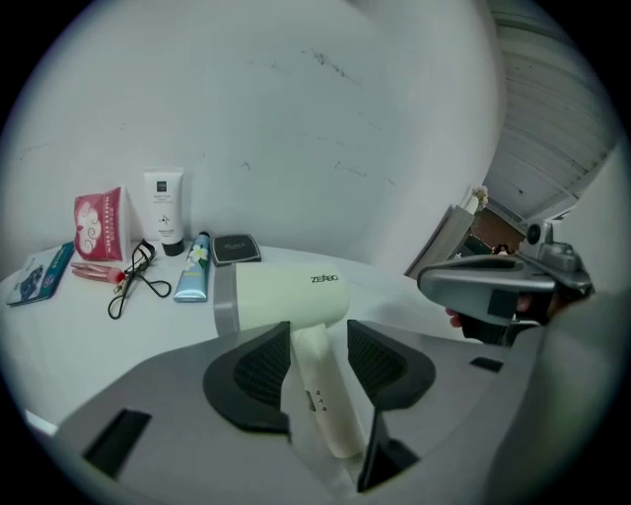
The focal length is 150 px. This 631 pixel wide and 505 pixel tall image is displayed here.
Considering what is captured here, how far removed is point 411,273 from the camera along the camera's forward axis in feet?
3.033

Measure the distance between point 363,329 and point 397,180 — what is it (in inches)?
16.33

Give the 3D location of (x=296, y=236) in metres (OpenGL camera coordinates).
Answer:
(-0.040, 0.029, -0.303)

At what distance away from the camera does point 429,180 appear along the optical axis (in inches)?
17.04

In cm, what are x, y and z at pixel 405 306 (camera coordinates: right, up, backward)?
(17.0, -10.6, -24.7)

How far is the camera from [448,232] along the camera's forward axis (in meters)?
0.730

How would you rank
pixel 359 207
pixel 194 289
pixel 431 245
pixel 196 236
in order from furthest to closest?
1. pixel 431 245
2. pixel 359 207
3. pixel 196 236
4. pixel 194 289

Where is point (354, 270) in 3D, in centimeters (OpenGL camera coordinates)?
(7.6, -4.0, -28.4)

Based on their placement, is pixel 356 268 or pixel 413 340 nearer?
pixel 413 340

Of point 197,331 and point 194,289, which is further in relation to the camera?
point 194,289

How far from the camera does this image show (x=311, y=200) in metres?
0.271

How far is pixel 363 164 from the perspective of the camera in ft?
0.904

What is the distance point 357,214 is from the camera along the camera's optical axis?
35.6 centimetres

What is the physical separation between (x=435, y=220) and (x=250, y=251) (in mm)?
922

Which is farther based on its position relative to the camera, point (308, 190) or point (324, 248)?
point (324, 248)

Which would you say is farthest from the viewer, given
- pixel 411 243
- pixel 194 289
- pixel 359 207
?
pixel 411 243

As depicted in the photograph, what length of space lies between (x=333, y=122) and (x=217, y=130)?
0.175 meters

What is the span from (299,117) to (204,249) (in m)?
0.230

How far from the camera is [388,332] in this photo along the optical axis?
0.067 meters

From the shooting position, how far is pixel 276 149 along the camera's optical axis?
18.9cm

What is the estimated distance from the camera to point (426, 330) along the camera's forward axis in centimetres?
21.2

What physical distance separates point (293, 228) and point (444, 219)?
0.965 metres

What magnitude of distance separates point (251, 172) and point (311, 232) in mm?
168
